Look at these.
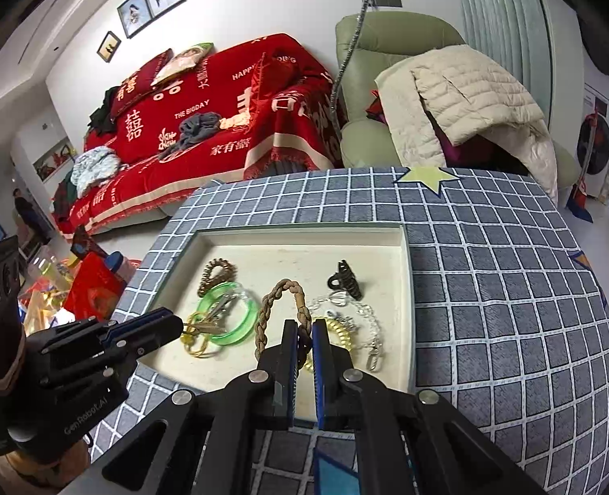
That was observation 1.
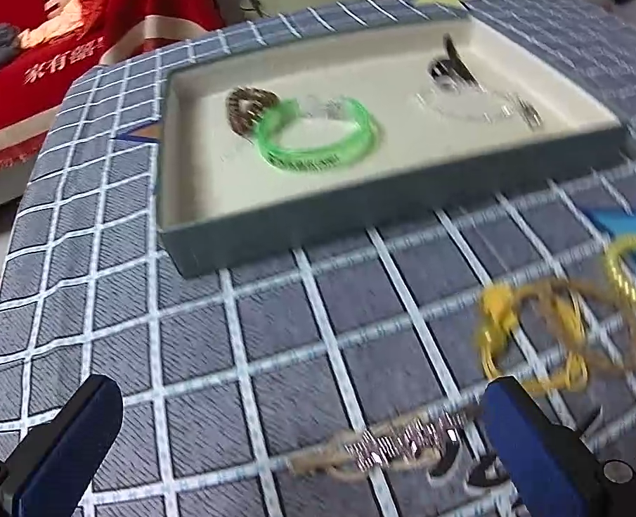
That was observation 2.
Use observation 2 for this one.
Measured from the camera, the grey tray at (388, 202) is 21 cm away.
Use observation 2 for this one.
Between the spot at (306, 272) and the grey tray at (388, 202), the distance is 5 cm.
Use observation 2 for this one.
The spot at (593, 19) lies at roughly 45 cm from the camera.
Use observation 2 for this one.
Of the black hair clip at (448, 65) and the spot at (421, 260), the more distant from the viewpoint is the black hair clip at (448, 65).
